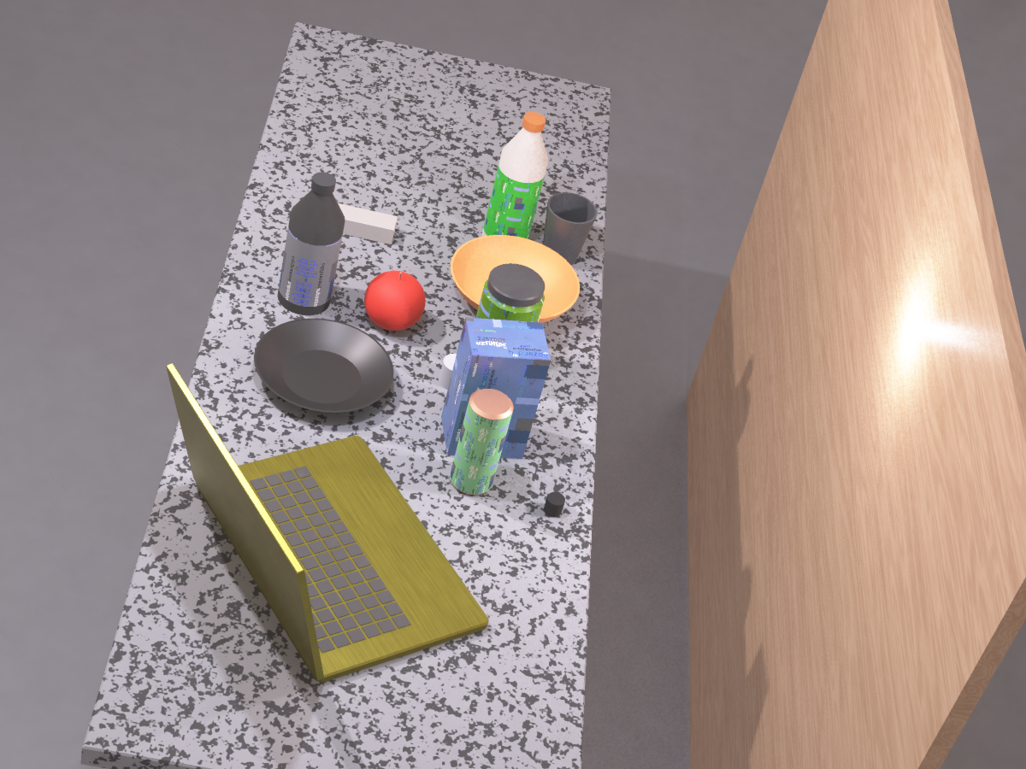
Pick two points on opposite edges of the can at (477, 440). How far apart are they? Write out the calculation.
True size ≈ 5.1 cm
Endpoints: (460, 436), (501, 447)
Size in pixels = √((501 - 460)² + (447 - 436)²) = 42 px
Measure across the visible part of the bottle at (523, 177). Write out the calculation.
True size ≈ 6.4 cm
Endpoints: (496, 171), (542, 182)
Size in pixels = √((542 - 496)² + (182 - 171)²) = 47 px
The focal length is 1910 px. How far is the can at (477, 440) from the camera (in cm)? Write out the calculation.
Distance = focal length · true size / size in pixels = 1910 · 5.1 / 42 = 231.9 cm
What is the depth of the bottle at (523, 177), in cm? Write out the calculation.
Distance = focal length · true size / size in pixels = 1910 · 6.4 / 47 = 260.1 cm
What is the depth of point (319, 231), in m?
2.403
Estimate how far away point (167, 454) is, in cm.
311.5
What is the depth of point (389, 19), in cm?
426.2
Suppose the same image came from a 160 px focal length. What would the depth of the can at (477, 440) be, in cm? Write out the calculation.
Distance = focal length · true size / size in pixels = 160 · 5.1 / 42 = 19.4 cm
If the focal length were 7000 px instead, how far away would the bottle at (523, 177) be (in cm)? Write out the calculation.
Distance = focal length · true size / size in pixels = 7000 · 6.4 / 47 = 953.2 cm
